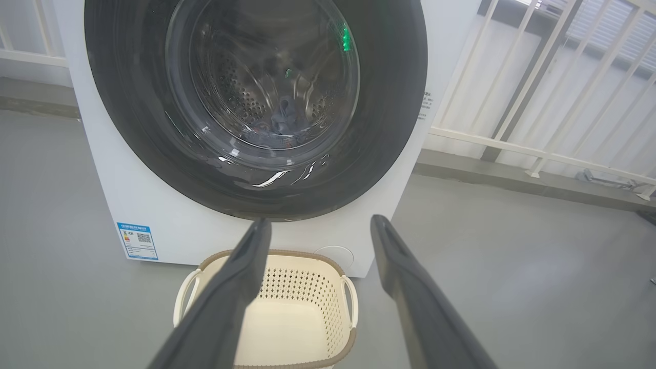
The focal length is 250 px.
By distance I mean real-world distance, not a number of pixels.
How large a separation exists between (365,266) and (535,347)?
1.500ft

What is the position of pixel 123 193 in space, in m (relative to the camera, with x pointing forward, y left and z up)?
(0.450, 0.380, -0.022)

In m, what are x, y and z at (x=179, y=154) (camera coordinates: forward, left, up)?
(0.398, 0.241, 0.044)

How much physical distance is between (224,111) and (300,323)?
1.491ft

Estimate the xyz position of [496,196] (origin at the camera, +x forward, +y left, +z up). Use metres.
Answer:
(1.307, -0.893, -0.078)

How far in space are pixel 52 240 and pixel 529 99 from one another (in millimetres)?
2022

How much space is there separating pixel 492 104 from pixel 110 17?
5.230 feet

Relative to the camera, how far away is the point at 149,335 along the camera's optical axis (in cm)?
44.6

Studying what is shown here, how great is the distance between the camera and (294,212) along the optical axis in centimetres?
45.3

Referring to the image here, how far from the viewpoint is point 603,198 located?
1.47 metres

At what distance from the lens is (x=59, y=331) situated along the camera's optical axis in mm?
414

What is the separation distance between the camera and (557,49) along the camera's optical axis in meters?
1.21

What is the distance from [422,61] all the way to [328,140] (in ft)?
0.62

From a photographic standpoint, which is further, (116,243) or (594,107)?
(594,107)

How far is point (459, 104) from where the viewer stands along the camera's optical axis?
4.286 ft

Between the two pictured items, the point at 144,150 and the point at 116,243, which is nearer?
the point at 144,150

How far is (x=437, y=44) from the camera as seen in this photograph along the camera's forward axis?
366 mm

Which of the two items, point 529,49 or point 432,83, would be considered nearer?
point 432,83

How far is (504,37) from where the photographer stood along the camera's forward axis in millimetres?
1171

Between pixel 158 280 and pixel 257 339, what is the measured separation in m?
0.26

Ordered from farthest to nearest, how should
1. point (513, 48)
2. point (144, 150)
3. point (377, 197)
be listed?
point (513, 48) → point (377, 197) → point (144, 150)

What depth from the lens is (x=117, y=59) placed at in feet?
1.02

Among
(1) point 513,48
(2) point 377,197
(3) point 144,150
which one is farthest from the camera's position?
(1) point 513,48
